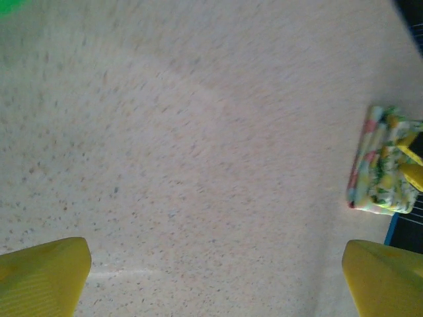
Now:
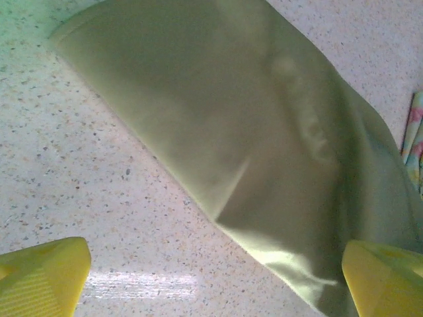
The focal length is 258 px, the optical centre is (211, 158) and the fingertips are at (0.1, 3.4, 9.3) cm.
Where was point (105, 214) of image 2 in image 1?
[92, 232]
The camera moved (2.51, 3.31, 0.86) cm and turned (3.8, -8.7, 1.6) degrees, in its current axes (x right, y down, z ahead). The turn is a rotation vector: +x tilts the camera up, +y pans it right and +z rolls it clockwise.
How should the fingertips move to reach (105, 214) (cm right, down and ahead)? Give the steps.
In image 1: (92, 232)
Lens distortion: small
With the camera's turn undone = (92, 232) rotated by (-3.8, 8.7, -1.6) degrees = (137, 249)
Shift in y = 249 − 214 = 35 px
Pixels from centre = 249 − 158 = 91 px
Depth = (focal length × move down − pixels from centre × move ahead) / shift = (258 × 3.31 − 91 × 0.86) / 35 = (853.98 − 78.26) / 35 = 775.72 / 35 = 22.2 cm
Right of the camera = (x − centre x) × depth / focal length = (105 − 211) × 22.2 / 258 = -9.1 cm
Down from the camera = (y − centre y) × depth / focal length = (214 − 158) × 22.2 / 258 = 4.8 cm
Offset = (right, down, depth) − fingertips = (-9.1, 4.8, 22.2) − (0.1, 3.4, 9.3) = (-9.2, 1.4, 12.9) cm
Between the fingers? no
